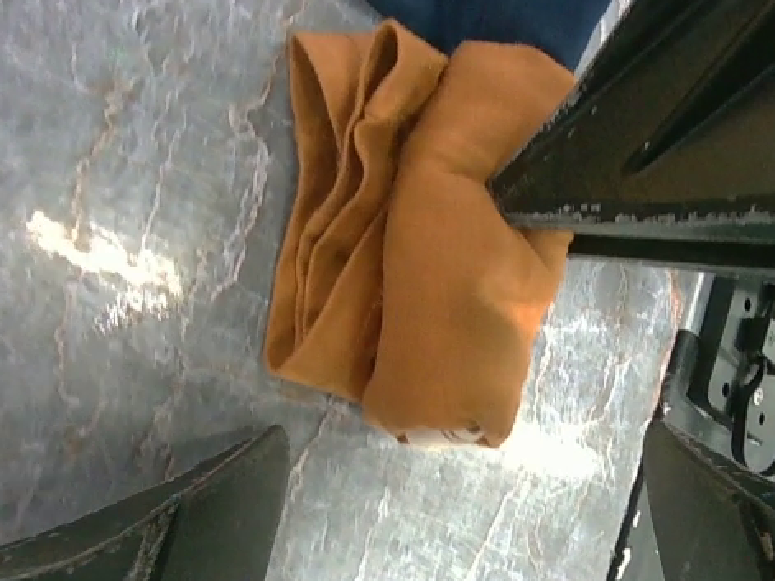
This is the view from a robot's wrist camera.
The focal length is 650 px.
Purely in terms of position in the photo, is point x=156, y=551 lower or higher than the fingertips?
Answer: lower
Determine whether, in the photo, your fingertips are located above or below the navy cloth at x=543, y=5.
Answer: below
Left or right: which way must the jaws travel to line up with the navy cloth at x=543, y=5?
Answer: right
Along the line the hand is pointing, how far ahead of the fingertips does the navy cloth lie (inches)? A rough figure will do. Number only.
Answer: 4
